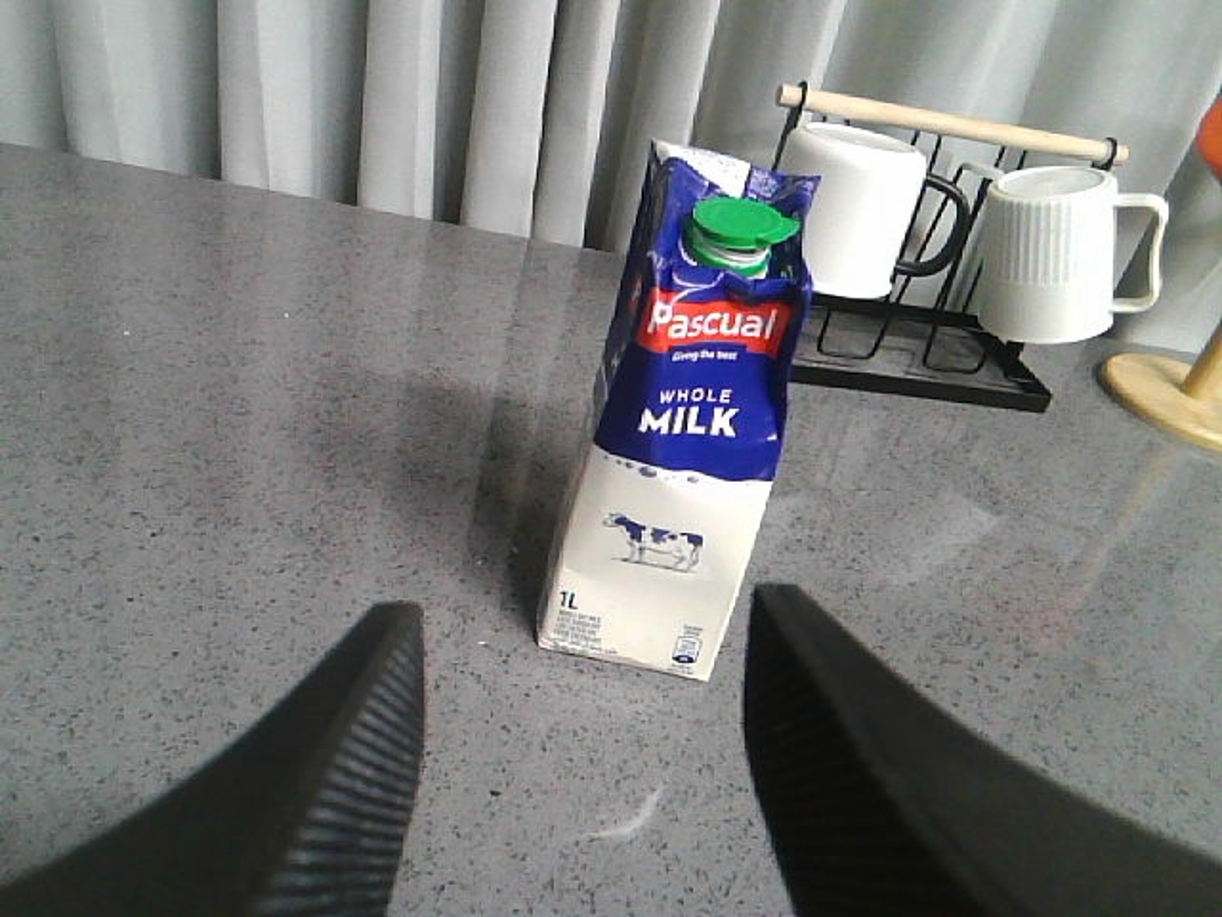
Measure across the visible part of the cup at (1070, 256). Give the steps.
True size: about 11.1 cm
Edges: (1062, 340), (1080, 167)
Size in pixels = sqrt((1080 - 1062)^2 + (340 - 167)^2) = 174 px
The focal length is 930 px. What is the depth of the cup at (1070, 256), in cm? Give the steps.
Depth = focal length * true size / size in pixels = 930 * 11.1 / 174 = 59.3 cm
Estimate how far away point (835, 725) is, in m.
0.085
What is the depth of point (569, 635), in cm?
38.5
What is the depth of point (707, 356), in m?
0.318
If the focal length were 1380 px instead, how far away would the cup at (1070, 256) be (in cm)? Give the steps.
Depth = focal length * true size / size in pixels = 1380 * 11.1 / 174 = 88.0 cm
